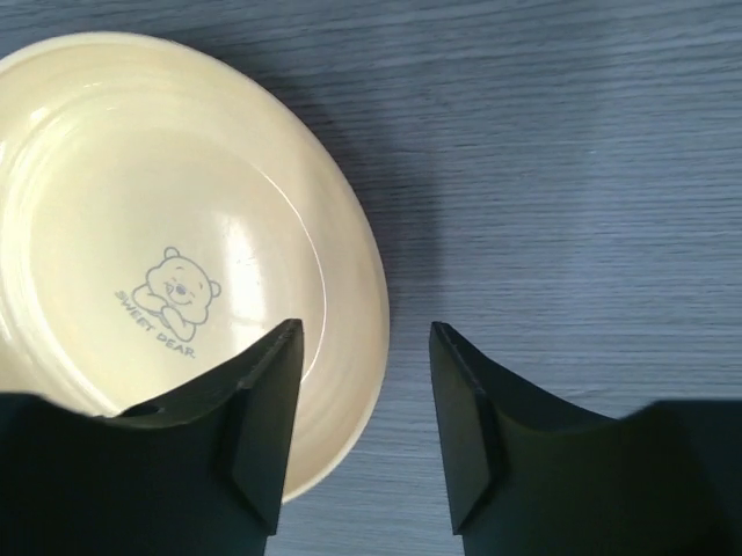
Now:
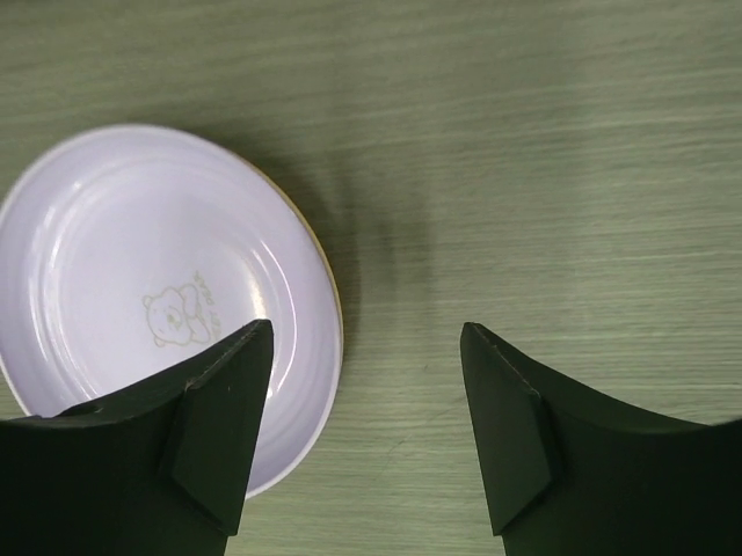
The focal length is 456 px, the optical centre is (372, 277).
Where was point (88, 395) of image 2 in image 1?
[74, 381]
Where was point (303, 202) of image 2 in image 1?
[342, 148]
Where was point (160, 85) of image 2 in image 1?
out of view
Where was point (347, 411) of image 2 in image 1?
[388, 410]
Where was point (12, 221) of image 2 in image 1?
out of view
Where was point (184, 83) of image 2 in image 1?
out of view
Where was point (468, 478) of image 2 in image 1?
hidden
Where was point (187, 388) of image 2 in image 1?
on the gripper
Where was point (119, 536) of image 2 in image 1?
on the gripper
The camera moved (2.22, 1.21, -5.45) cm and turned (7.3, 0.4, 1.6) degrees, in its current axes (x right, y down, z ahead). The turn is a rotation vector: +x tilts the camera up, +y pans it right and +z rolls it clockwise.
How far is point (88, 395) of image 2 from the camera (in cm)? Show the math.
In image 1: (74, 381)
Lens distortion: small
Without the rotation = (74, 381) rotated by (-7.3, -0.4, -1.6) degrees = (61, 454)
Shift in y = 454 - 395 = 59 px
Pixels from centre = 454 - 277 = 177 px
Depth = (focal length · move down - pixels from centre · move ahead) / shift = (456 · 1.21 - 177 · (-5.45)) / 59 = (551.76 - (-964.65)) / 59 = 1516.41 / 59 = 25.7 cm
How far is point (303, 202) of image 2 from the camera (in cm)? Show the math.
In image 1: (342, 148)
Lens distortion: small
Without the rotation = (342, 148) rotated by (-7.3, -0.4, -1.6) degrees = (337, 210)
Shift in x = 337 - 303 = 34 px
Pixels from centre = 337 - 372 = -35 px
Depth = (focal length · move right - pixels from centre · move ahead) / shift = (456 · 2.22 - (-35) · (-5.45)) / 34 = (1012.32 - 190.75) / 34 = 821.57 / 34 = 24.2 cm
